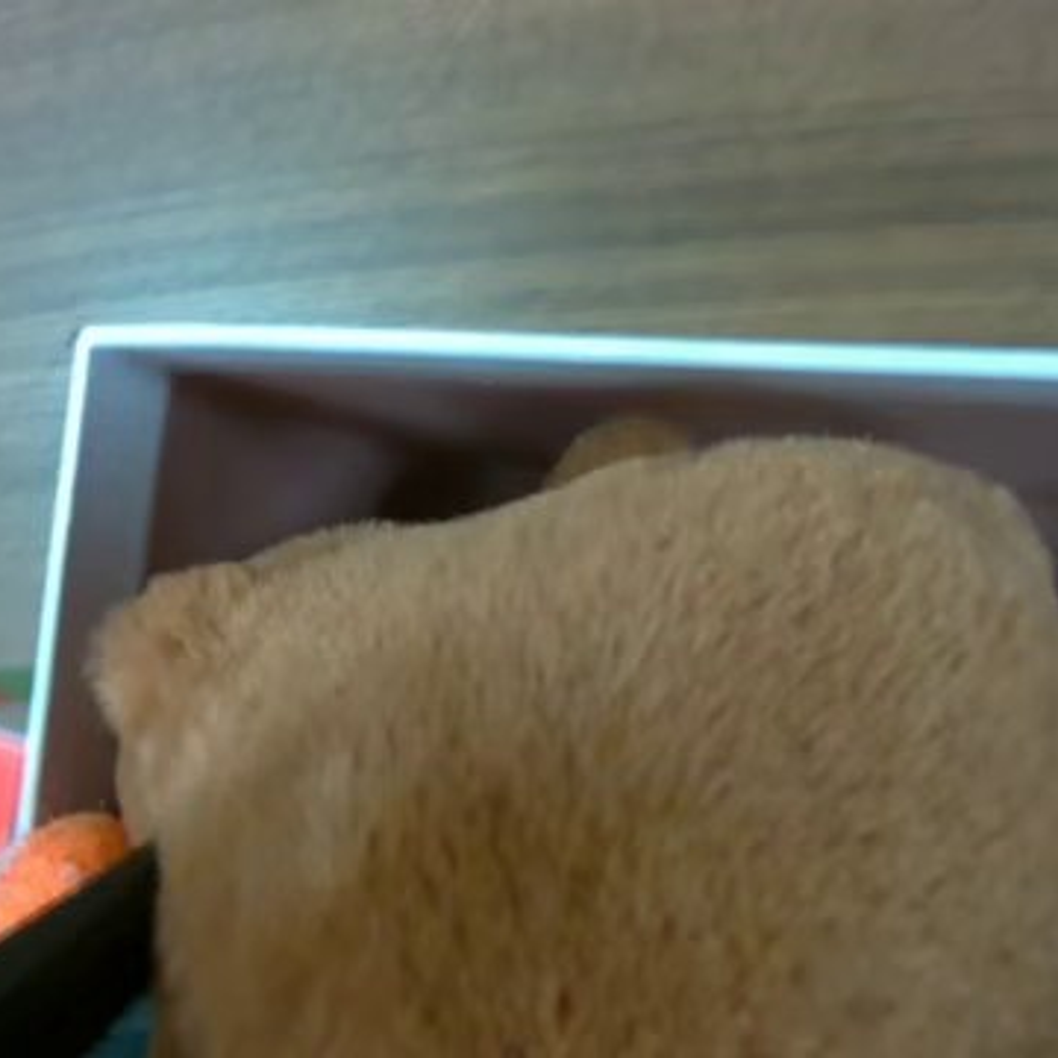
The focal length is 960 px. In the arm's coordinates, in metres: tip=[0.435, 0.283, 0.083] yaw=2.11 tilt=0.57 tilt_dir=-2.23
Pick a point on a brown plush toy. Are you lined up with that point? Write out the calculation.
Brown plush toy: at (624, 774)
Spot straight below the gripper: (583, 875)
Gap right in the picture ≈ 0.010 m
Gap up in the picture ≈ 0.015 m
Picture right, in the arm's axes = (cos(yaw), sin(yaw)) = (cos(2.11), sin(2.11)) = (-0.513, 0.858)
Picture up, in the arm's axes = (-sin(yaw), cos(yaw)) = (-0.858, -0.513)
Move = gap right * picture right + gap up * picture up = 0.010 * (-0.513, 0.858) + 0.015 * (-0.858, -0.513) = (-0.018, 0.001) m
New position = tip + move = (0.435, 0.283) + (-0.018, 0.001) = (0.417, 0.284) m
Length of the move = sqrt((-0.018)^2 + 0.001^2) = 0.018 m
Lined up (within 0.02 m)? 0.018 < 0.02, so yes
